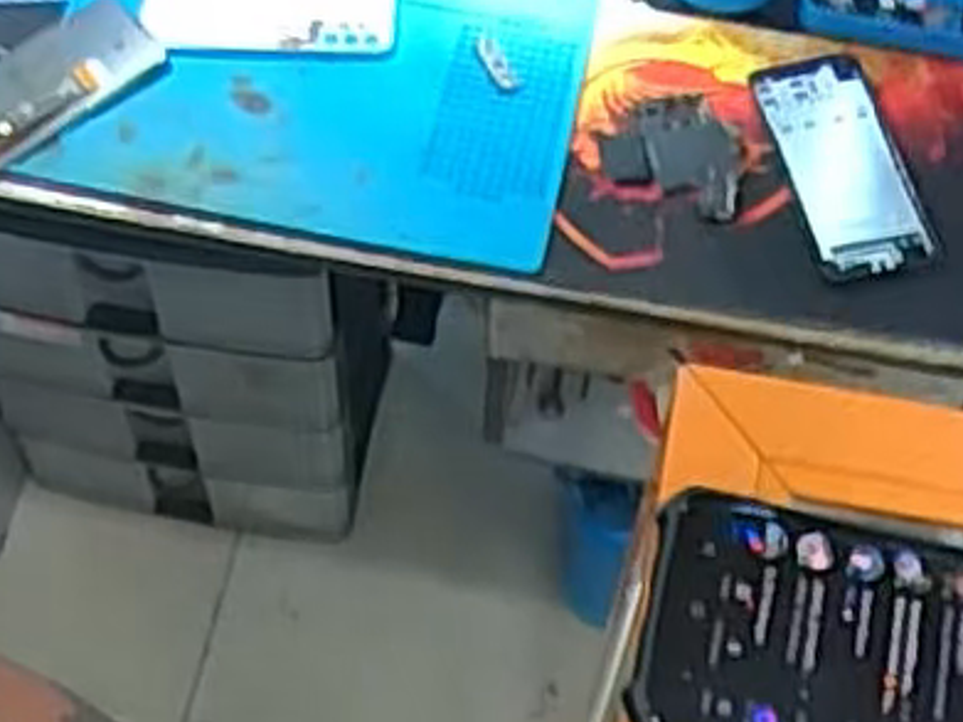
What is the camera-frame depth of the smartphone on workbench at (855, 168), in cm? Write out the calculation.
Edges: (801, 60), (886, 275)
Actual size across the view ≈ 14.3 cm
Apparent size = √((886 − 801)² + (275 − 60)²) = 231 px
Focal length ≈ 1570 px
Depth = focal length × actual size ÷ apparent size = 1570 × 14.3 ÷ 231 = 97.2 cm
